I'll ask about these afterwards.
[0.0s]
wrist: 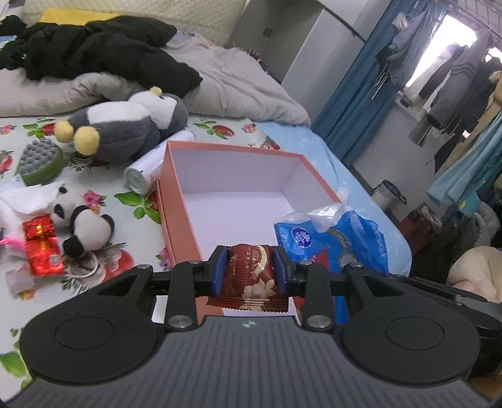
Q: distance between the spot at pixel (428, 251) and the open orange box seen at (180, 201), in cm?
173.3 centimeters
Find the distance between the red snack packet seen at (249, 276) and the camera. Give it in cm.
12.1 centimeters
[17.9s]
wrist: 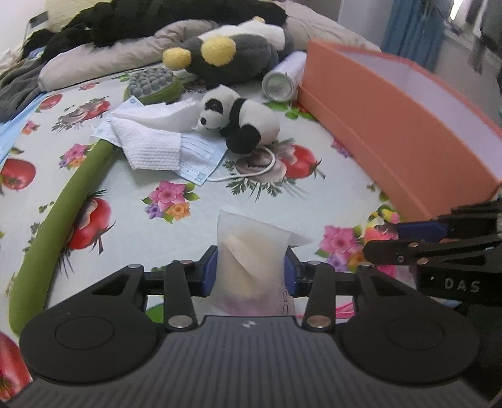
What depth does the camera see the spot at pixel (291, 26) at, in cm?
58.5 centimeters
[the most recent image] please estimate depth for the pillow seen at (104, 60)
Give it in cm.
43.5 centimeters
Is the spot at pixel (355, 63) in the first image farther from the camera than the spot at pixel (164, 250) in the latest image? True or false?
true
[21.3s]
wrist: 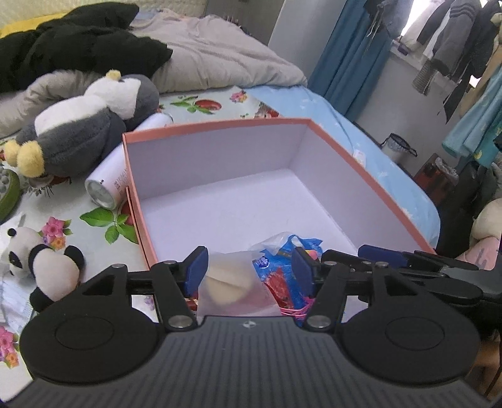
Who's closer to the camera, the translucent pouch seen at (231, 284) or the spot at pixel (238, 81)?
the translucent pouch seen at (231, 284)
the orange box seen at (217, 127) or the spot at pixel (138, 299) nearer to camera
the spot at pixel (138, 299)
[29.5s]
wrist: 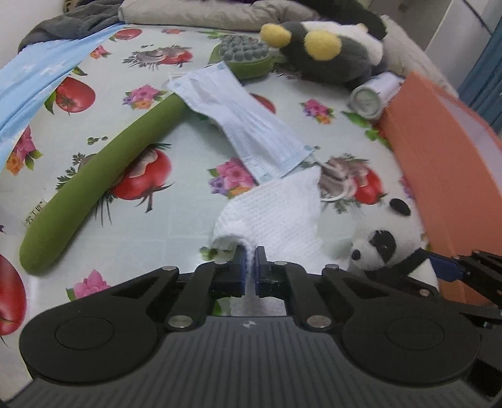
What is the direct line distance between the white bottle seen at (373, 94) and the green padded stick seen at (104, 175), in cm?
38.8 centimeters
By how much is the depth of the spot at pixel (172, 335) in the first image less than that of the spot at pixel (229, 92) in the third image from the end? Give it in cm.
22.1 centimeters
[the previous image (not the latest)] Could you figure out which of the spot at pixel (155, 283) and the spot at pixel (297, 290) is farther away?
the spot at pixel (297, 290)
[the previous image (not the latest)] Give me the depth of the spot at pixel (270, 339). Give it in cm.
5.2 centimeters
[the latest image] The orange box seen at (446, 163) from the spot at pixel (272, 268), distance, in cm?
26.6 centimeters
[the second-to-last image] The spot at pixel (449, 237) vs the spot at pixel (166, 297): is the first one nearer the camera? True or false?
false
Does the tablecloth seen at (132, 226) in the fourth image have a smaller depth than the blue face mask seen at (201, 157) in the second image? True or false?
true
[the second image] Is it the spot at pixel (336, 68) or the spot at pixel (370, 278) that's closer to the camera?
the spot at pixel (370, 278)
